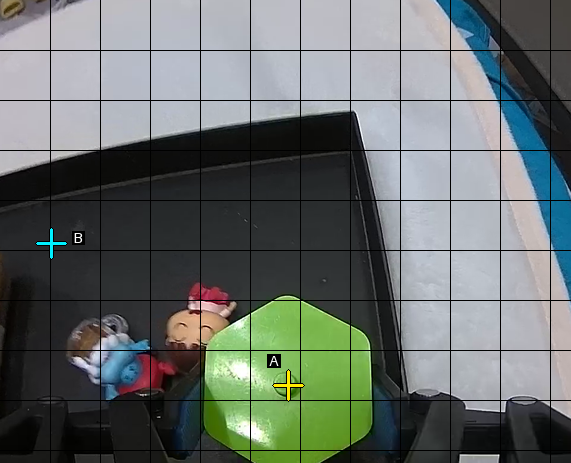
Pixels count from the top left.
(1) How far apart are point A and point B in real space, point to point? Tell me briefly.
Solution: Close to 23.5 centimeters.
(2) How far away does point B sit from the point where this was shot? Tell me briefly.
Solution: 28.0 centimeters.
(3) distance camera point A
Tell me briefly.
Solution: Estimated at 11.6 centimeters.
